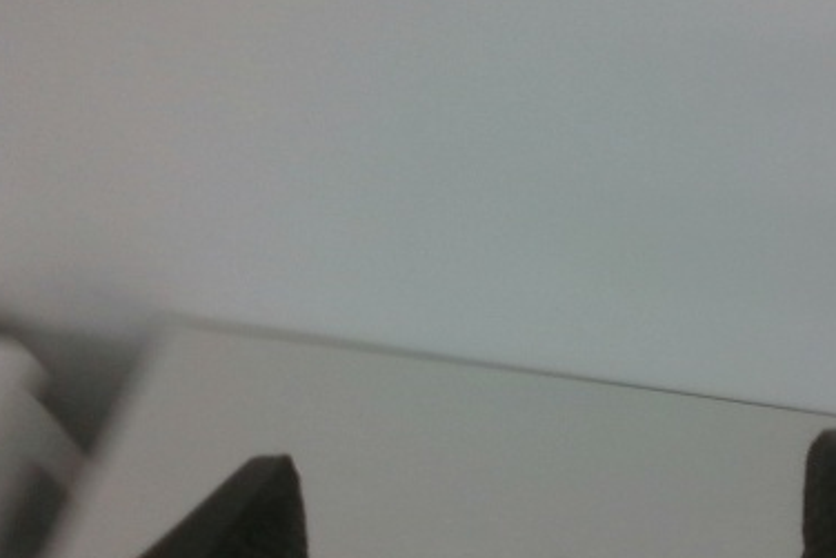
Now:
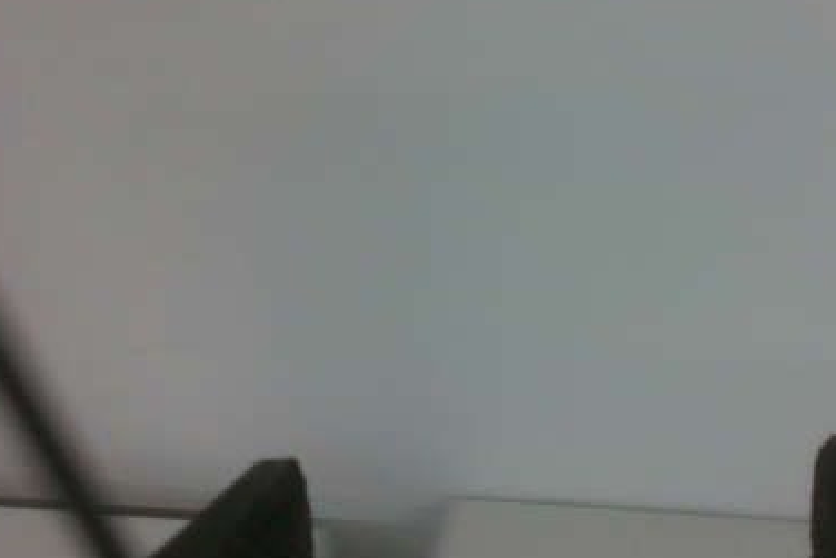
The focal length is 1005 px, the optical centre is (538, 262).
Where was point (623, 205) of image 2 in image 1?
[286, 41]
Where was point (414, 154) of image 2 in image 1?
out of view
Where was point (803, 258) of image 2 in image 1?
[490, 124]
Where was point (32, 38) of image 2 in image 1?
out of view
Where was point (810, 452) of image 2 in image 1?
[517, 311]
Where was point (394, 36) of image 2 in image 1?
out of view
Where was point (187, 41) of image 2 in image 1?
out of view
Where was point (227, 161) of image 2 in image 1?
out of view
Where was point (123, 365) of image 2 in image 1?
out of view
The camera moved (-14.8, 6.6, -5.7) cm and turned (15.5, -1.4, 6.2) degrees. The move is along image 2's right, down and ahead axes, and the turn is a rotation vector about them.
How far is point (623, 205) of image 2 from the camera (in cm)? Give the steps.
Match in image 1: (286, 41)
Lens distortion: small
Without the rotation = (286, 41) rotated by (-15.5, 1.4, -6.2) degrees = (309, 343)
Shift in x = 309 - 623 = -314 px
Pixels from centre = 309 - 538 = -229 px
Depth = (focal length * move right - pixels from centre * move ahead) / shift = (1005 * (-14.8) - (-229) * (-5.7)) / (-314) = (-14874 - 1305.3) / (-314) = -16179.3 / (-314) = 51.5 cm
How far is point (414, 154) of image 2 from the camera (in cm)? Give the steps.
Match in image 1: out of view, so can't triangulate
Estimated depth: about 51.7 cm
